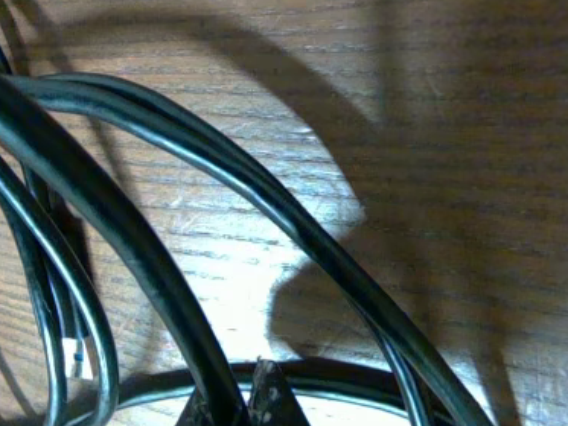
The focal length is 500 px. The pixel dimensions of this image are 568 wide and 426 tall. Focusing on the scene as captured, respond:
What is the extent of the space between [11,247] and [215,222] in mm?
64

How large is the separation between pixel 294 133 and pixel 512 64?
1.43 inches

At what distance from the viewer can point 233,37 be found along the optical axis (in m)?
0.093

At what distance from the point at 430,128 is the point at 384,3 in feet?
0.071

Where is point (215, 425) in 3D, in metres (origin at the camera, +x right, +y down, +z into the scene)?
(-0.010, 0.031, 0.071)

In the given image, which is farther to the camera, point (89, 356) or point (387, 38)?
point (89, 356)

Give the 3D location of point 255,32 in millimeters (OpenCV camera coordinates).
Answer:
(-6, -33, 91)

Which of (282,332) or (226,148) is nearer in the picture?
(226,148)

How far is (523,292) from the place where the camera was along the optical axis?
0.289 feet

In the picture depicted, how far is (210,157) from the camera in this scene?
7.9 centimetres

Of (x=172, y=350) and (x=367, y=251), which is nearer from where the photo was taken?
(x=367, y=251)

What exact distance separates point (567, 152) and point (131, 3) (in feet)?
0.271

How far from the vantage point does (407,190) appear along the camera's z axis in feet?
0.295

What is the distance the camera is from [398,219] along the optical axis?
92 millimetres

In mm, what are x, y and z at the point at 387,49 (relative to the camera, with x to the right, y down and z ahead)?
(17, -27, 85)

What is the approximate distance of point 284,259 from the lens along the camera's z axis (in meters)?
0.101

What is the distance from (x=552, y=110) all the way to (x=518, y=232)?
0.78 inches

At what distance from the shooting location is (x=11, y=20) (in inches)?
4.27

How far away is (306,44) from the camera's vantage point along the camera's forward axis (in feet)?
0.292

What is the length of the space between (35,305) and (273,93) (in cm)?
7.8

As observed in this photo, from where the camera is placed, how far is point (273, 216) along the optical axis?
8.0 cm
